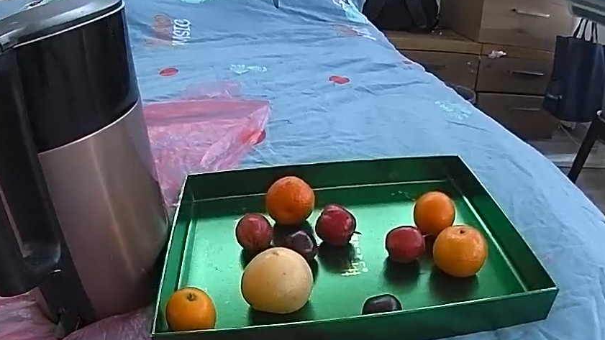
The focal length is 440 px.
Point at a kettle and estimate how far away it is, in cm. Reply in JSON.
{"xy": [36, 106], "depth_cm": 21.3}
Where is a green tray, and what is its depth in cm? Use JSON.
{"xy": [343, 330], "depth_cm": 28.6}
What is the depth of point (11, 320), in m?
0.301
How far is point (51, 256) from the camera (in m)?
0.255
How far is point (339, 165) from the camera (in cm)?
45.7
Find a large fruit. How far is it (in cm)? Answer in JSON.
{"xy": [275, 281], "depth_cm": 31.1}
